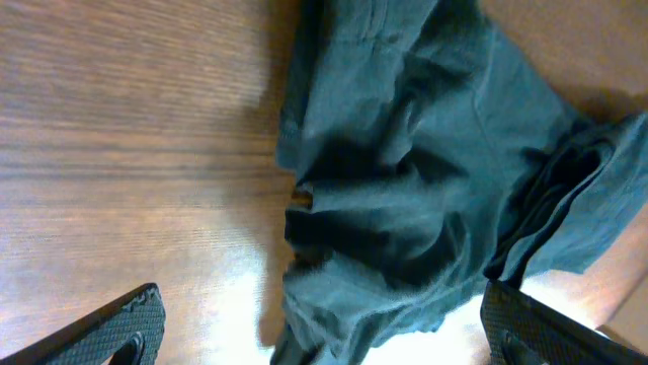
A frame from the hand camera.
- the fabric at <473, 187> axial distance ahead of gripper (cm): 13.9
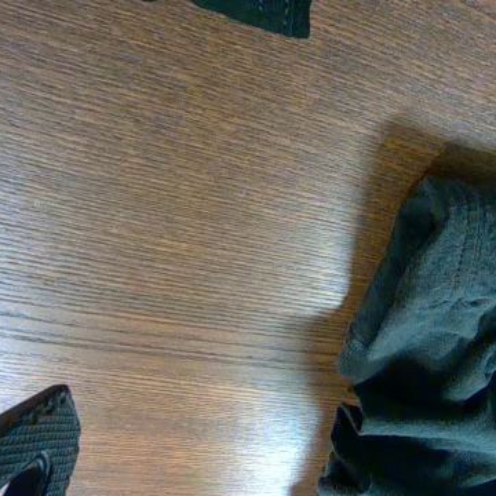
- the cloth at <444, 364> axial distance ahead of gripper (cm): 8.1
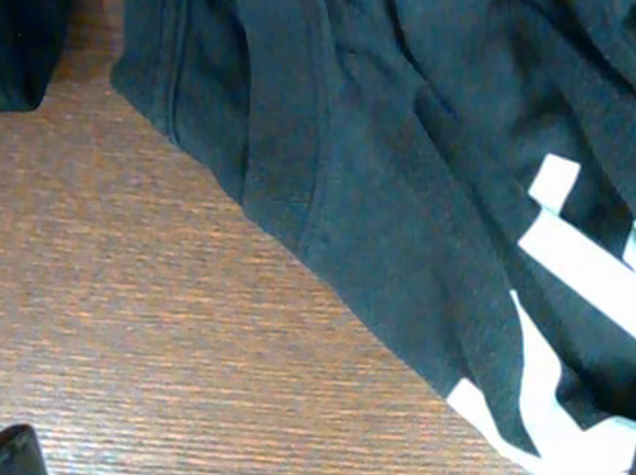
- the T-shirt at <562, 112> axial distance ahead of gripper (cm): 9.4
